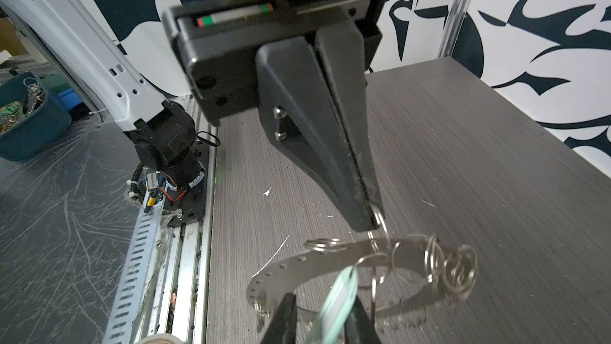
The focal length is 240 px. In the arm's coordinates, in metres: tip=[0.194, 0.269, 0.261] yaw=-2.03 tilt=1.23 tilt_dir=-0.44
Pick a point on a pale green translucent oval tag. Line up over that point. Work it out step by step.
Pale green translucent oval tag: pixel (340, 293)
Where the gripper would land: (318, 303)
Offset right in the picture ≈ 0.008 m
Offset up in the picture ≈ 0.000 m
Picture right, in the arm's axes = (cos(yaw), sin(yaw)) = (cos(-2.03), sin(-2.03)) = (-0.443, -0.896)
Picture up, in the arm's axes = (-sin(yaw), cos(yaw)) = (0.896, -0.443)
Move = offset right × picture right + offset up × picture up = 0.008 × (-0.443, -0.896) + 0.000 × (0.896, -0.443) = (-0.004, -0.007) m
New position = tip + move = (0.194, 0.269) + (-0.004, -0.007) = (0.190, 0.262) m
Distance to move = √((-0.004)² + (-0.007)²) = 0.008 m
Lined up to begin with (within 0.02 m)? 0.008 < 0.02, so yes
